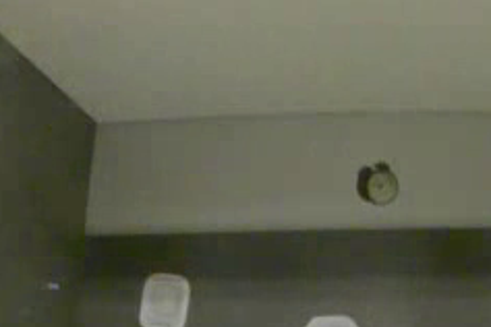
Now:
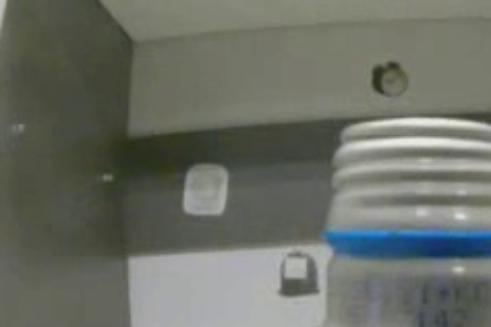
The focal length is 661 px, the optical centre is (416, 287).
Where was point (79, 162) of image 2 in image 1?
[19, 269]
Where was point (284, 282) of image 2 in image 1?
out of view
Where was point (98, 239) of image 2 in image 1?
out of view
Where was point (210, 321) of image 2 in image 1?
out of view
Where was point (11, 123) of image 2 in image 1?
out of view
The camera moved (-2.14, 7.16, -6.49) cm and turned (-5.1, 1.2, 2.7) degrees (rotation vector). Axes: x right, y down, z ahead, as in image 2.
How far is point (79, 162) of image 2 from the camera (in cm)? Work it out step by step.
Same point in image 1: (19, 269)
Lens distortion: too large to triangulate
Depth ≈ 42.1 cm
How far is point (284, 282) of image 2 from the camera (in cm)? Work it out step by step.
Same point in image 1: out of view, so can't triangulate
Depth ≈ 53.3 cm
